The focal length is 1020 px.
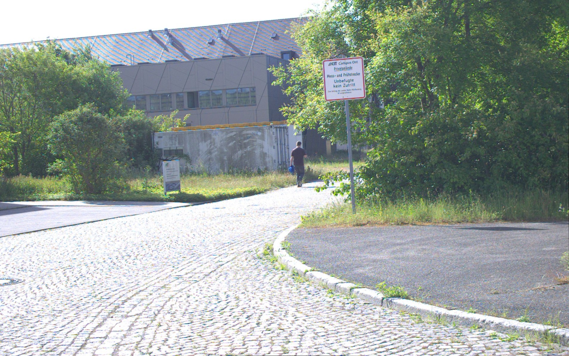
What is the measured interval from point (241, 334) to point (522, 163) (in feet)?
37.1

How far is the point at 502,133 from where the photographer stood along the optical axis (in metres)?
18.4

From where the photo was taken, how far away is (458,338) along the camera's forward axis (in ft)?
25.4

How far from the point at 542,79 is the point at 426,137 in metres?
2.42

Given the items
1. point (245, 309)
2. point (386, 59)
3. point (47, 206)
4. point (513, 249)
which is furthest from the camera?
point (47, 206)

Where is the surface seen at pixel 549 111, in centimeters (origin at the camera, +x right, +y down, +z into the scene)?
(471, -109, 1794)

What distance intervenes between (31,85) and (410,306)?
133 ft

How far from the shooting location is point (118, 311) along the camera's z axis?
10097 mm

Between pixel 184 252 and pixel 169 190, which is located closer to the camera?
pixel 184 252

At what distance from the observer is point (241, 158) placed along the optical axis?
155ft

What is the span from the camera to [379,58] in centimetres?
2093

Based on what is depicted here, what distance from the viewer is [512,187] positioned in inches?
720

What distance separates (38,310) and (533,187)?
36.9ft

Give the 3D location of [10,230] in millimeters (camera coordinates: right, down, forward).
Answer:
(-5850, 1208, 21821)

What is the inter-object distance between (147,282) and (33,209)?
17210 mm

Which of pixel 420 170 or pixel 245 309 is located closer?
pixel 245 309

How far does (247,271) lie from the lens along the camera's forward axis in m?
12.8

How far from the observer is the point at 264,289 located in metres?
11.0

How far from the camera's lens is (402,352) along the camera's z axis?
7.42 m

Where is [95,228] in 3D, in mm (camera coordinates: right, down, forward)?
(-3990, 1141, 21635)

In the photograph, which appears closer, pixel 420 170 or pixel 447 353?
pixel 447 353

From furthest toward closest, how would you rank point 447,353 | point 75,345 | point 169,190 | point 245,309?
point 169,190
point 245,309
point 75,345
point 447,353

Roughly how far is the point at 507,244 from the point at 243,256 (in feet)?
12.2
